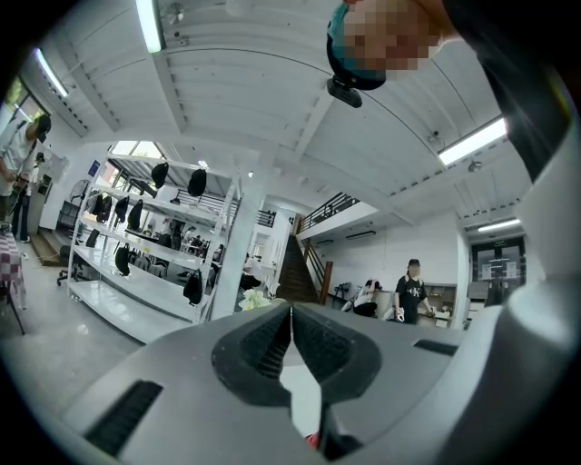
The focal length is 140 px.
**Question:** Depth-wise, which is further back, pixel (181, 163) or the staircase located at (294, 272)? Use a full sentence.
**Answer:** Comparing pixel (181, 163) with the staircase located at (294, 272), the object at greater depth is the staircase located at (294, 272).

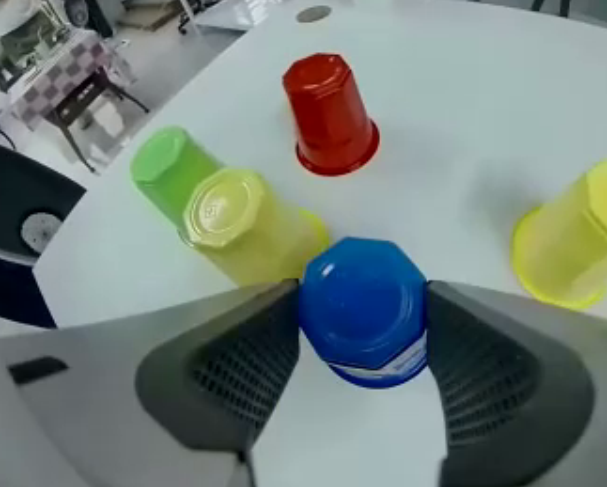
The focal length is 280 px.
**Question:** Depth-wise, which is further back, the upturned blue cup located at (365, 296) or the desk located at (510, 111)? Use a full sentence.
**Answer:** Comparing the upturned blue cup located at (365, 296) with the desk located at (510, 111), the object at greater depth is the desk.

